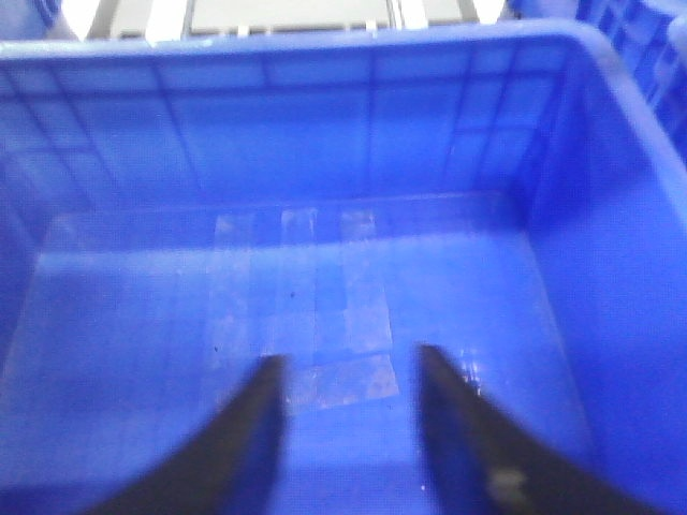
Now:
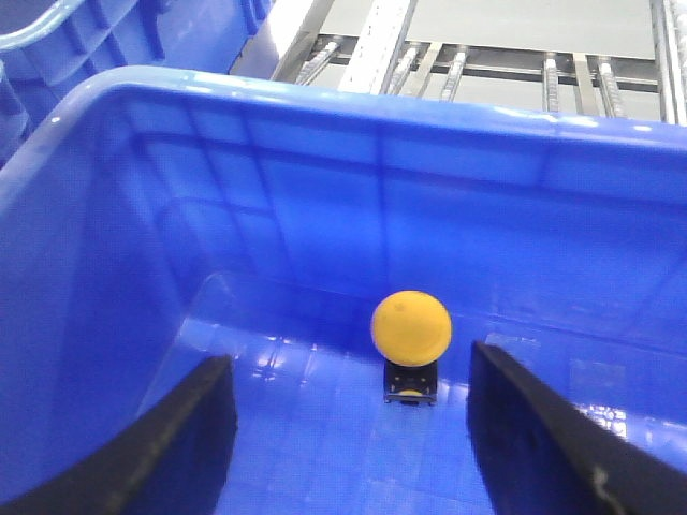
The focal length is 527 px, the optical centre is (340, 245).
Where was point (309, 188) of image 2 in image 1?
[117, 119]
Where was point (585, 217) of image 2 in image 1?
[304, 104]
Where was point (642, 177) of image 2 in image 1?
[322, 69]
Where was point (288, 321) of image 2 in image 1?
[130, 238]
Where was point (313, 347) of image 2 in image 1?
[153, 250]
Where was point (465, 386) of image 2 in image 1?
[271, 249]
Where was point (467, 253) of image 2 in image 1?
[246, 149]
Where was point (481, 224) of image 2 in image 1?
[245, 123]
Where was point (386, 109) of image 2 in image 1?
[154, 47]
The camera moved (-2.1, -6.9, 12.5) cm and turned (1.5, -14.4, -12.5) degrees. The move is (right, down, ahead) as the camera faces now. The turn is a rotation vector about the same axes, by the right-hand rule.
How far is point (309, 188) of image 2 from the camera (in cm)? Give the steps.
In image 1: (117, 119)
Lens distortion: small
Without the rotation = (117, 119) rotated by (-1.5, 14.4, 12.5) degrees = (289, 113)
Parallax in y = 113 - 188 = -75 px
Pixels from centre = 113 - 245 = -132 px
Depth = (focal length * move down - pixels from centre * move ahead) / parallax = (527 * (-6.9) - (-132) * 12.5) / (-75) = (-3636.3 - (-1650)) / (-75) = -1986.3 / (-75) = 26.5 cm
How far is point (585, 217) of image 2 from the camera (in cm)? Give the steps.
In image 1: (304, 104)
Lens distortion: small
Without the rotation = (304, 104) rotated by (-1.5, 14.4, 12.5) degrees = (467, 126)
Parallax in x = 467 - 585 = -118 px
Pixels from centre = 467 - 340 = 127 px
Depth = (focal length * move right - pixels from centre * move ahead) / parallax = (527 * (-2.1) - 127 * 12.5) / (-118) = (-1106.7 - 1587.5) / (-118) = -2694.2 / (-118) = 22.8 cm
